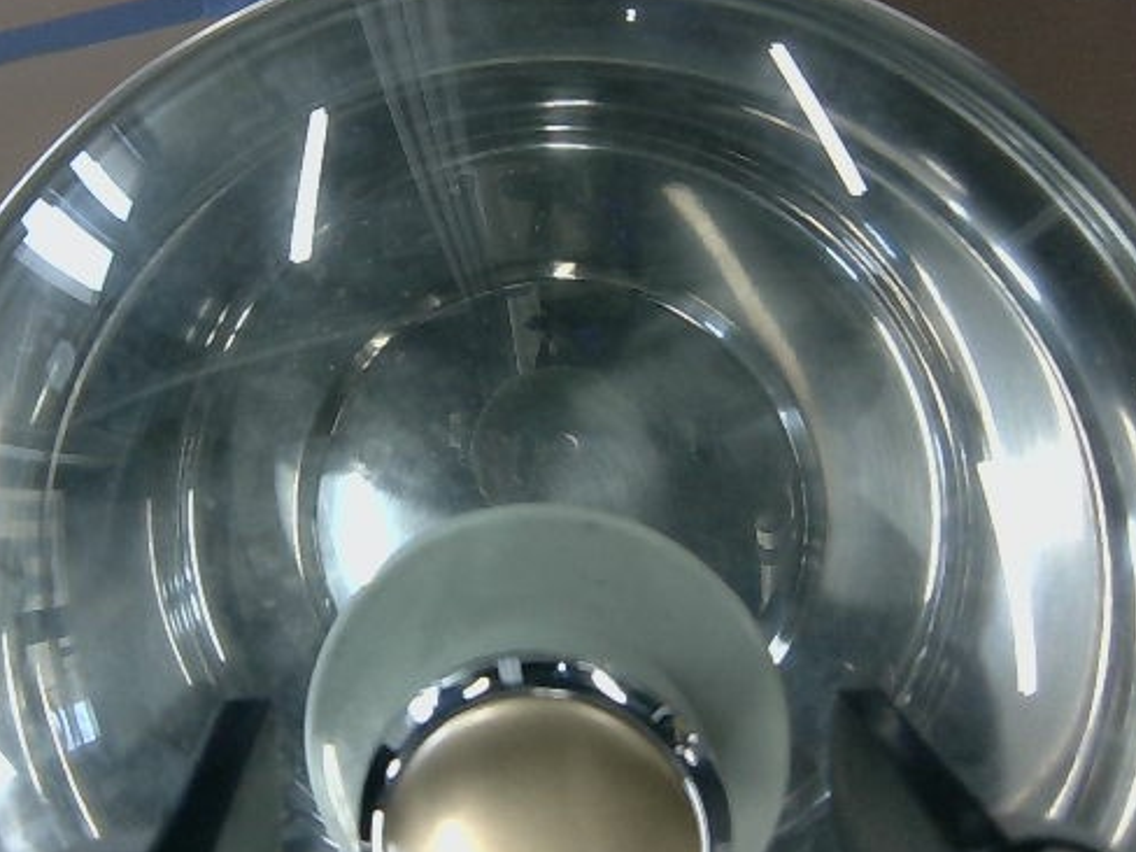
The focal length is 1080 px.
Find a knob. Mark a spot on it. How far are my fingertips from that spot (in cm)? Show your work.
Where the fingertips would meet: at (547, 734), depth: about 16.0 cm
Knob: at (555, 804), depth: about 12.5 cm
Forward = object depth - fingertip depth = 12.5 - 16.0 = -3.5 cm
Right of the fingertips: about -0.1 cm
Down from the fingertips: about -0.5 cm
Distance = sqrt(forward^2 + right^2 + down^2) = sqrt((-3.5)^2 + (-0.1)^2 + (-0.5)^2) = 3.5 cm
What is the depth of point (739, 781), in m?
0.15
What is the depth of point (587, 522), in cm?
15.1
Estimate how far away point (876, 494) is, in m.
0.25
